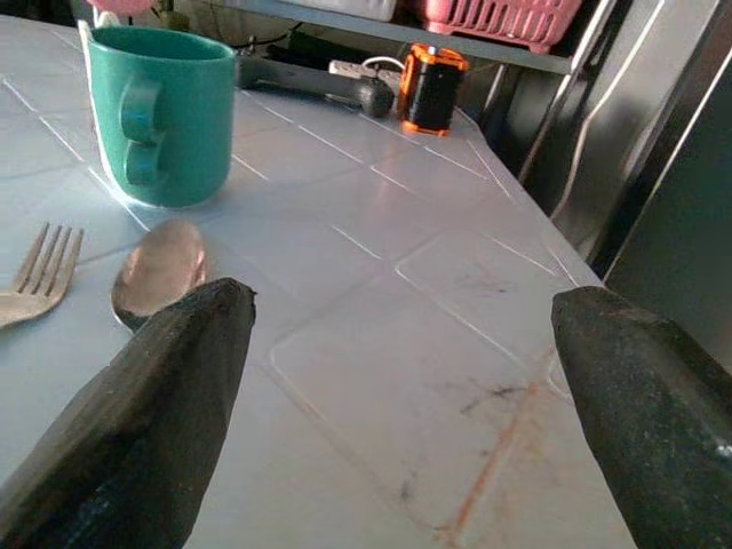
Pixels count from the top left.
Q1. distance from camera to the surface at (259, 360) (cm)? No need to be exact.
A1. About 21 cm from the camera.

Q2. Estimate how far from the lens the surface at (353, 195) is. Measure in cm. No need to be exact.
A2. Roughly 37 cm.

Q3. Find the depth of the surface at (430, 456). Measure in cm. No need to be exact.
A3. The depth is 18 cm.

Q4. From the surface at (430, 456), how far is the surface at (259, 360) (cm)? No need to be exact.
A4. About 8 cm.

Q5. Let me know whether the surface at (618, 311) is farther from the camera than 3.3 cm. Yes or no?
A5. yes

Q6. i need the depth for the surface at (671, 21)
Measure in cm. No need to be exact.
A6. Approximately 61 cm.

